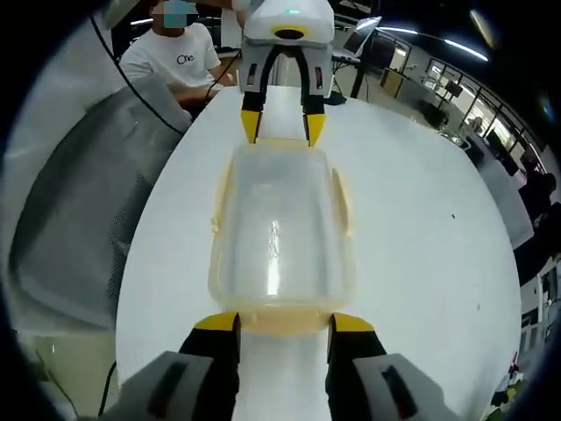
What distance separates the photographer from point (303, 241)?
210 mm

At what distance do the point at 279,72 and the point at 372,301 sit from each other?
1949 mm

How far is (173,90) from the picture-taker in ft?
1.777

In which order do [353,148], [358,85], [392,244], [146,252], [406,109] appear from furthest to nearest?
[406,109], [358,85], [353,148], [392,244], [146,252]

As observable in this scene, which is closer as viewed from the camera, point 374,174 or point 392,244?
point 392,244

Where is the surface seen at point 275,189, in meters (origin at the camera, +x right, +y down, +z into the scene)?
(-0.007, -0.048, 0.248)

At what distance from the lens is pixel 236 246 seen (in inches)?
8.05

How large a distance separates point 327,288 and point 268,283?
2.51 inches

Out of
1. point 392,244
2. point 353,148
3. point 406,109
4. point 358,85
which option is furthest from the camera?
point 406,109

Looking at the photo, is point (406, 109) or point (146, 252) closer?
point (146, 252)

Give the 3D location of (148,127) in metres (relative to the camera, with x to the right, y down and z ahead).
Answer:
(-0.257, -0.187, 0.252)

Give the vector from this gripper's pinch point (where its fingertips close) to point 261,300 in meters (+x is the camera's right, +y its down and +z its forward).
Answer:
(-0.031, 0.022, 0.047)

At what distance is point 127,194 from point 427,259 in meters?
0.499

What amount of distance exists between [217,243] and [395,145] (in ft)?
1.511

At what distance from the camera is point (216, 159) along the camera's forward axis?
0.927 feet

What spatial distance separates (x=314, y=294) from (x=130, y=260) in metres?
0.239

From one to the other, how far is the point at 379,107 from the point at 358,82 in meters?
0.275

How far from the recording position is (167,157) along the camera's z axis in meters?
0.312

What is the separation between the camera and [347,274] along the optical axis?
0.202 meters

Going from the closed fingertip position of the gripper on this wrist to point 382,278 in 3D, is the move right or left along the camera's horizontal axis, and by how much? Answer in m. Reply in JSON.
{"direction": "right", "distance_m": 0.119}

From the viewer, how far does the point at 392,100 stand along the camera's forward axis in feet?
9.167

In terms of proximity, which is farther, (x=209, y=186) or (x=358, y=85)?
(x=358, y=85)

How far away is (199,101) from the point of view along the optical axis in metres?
0.577

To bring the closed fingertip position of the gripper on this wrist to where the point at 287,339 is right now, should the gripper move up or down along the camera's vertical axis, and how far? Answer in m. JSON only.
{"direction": "down", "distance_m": 0.064}

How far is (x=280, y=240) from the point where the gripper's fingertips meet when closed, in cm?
9.0

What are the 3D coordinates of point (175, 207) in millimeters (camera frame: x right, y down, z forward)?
(-149, -24, 230)

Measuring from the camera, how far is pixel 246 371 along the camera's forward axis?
0.142m
